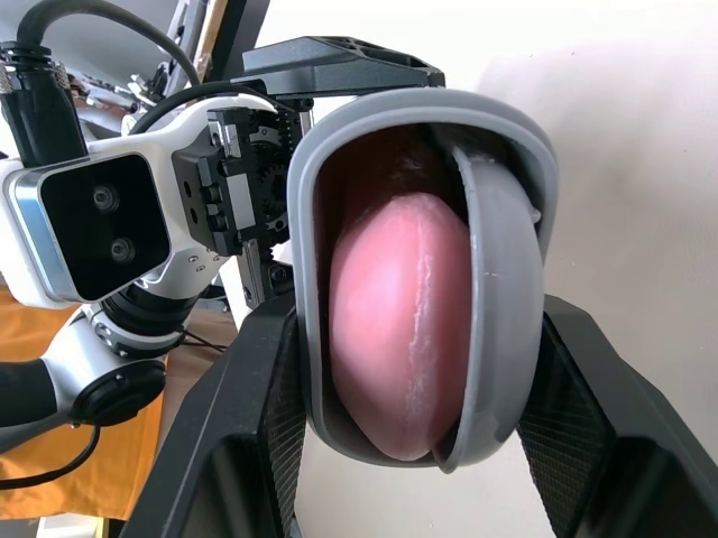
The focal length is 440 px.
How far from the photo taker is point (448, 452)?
6.8cm

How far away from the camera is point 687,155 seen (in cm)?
11.5

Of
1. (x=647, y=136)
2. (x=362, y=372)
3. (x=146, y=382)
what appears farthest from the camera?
(x=146, y=382)

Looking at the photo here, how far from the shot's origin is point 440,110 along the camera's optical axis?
0.199 ft

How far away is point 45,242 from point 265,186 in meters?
0.066

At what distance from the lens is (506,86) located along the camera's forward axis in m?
0.184

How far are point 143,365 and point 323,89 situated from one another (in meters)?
0.274

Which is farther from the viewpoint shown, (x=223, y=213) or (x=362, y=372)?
(x=223, y=213)

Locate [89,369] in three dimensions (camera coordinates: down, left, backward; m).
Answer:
(0.071, 0.194, -0.308)

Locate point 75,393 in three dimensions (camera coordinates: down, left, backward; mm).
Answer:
(90, 207, -313)

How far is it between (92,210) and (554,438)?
13.9 centimetres

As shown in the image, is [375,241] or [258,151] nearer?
[375,241]

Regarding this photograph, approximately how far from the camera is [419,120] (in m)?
0.061

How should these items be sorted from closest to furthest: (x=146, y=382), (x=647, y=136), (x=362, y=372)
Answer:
1. (x=362, y=372)
2. (x=647, y=136)
3. (x=146, y=382)

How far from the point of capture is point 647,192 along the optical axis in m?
0.121

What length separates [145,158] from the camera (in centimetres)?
15.1

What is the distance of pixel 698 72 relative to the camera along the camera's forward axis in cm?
11.8

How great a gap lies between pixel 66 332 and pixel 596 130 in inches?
13.95

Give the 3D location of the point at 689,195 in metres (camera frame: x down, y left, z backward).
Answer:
(-0.019, -0.084, -0.112)

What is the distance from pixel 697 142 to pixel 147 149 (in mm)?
170

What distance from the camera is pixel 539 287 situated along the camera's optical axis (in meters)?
0.061

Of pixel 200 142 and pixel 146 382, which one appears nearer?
pixel 200 142

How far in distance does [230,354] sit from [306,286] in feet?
0.051
